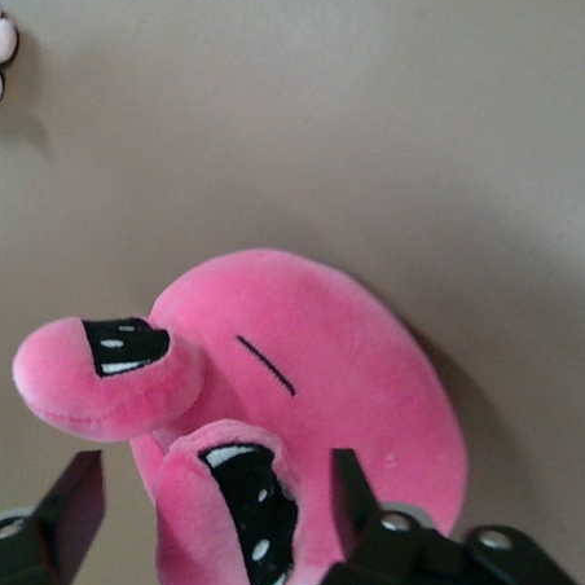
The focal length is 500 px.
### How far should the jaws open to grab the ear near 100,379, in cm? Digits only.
4.3

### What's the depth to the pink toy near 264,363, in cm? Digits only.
19.8

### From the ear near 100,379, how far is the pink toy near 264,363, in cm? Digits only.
6.4

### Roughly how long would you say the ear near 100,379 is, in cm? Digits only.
6.3

